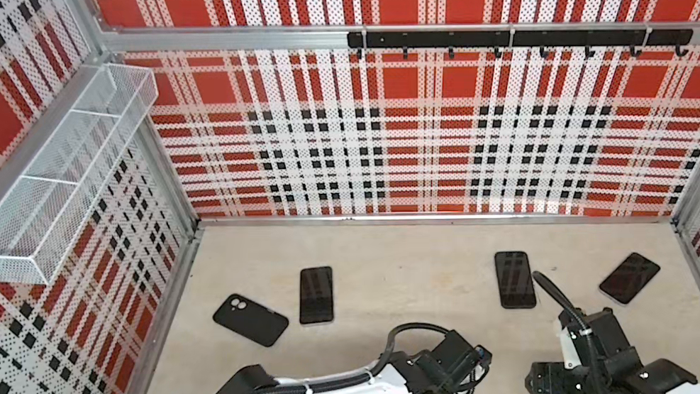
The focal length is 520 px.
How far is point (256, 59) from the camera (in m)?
0.966
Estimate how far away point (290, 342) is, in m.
1.037
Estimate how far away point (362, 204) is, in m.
1.273
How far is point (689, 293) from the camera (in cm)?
109.5
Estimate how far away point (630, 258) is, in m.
1.151
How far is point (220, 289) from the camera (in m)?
1.112
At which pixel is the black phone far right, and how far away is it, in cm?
(636, 272), 116.0 cm
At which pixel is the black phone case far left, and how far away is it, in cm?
(242, 314), 106.7 cm
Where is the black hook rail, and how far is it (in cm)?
(358, 40), 89.1 cm
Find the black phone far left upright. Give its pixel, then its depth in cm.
(317, 300), 107.8 cm
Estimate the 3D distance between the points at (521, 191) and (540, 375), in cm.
58.6
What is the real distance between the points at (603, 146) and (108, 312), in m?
1.055
